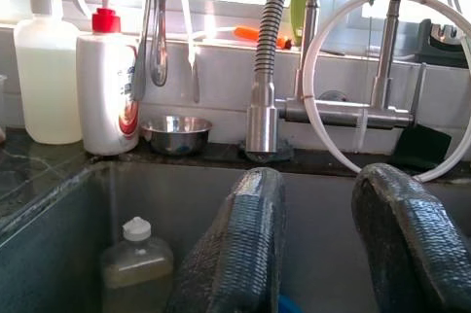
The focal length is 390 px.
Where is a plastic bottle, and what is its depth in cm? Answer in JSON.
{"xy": [105, 52], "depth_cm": 41.2}
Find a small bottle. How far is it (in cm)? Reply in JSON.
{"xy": [137, 266], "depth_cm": 42.6}
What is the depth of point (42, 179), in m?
0.373
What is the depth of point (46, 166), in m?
0.399
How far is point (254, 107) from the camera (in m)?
0.276
